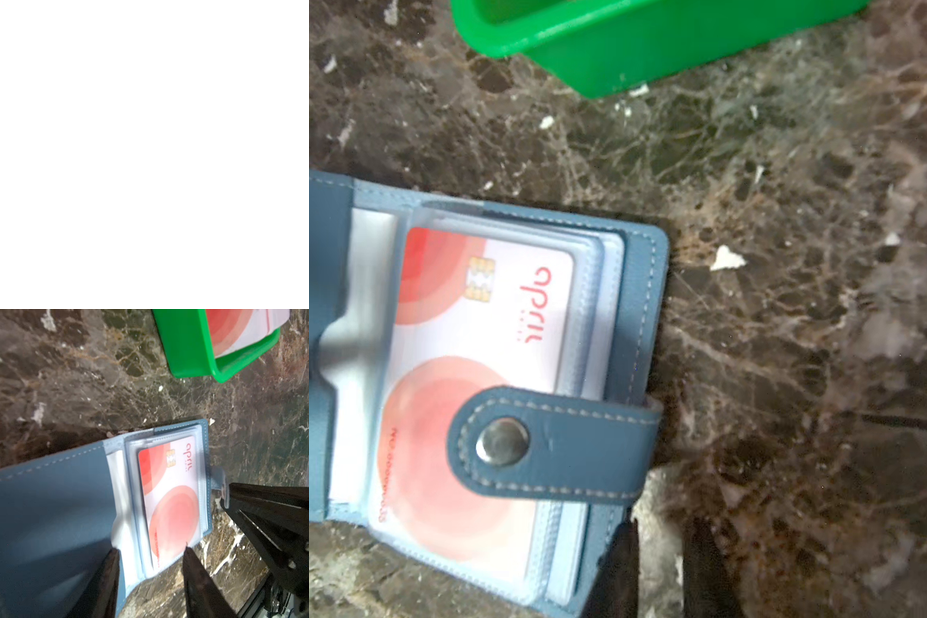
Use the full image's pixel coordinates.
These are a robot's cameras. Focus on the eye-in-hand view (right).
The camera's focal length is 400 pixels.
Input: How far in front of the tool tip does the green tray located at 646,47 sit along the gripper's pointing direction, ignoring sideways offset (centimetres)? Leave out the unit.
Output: 4.5
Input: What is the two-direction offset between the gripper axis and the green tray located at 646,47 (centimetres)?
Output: 0.3 to the left, 9.7 up
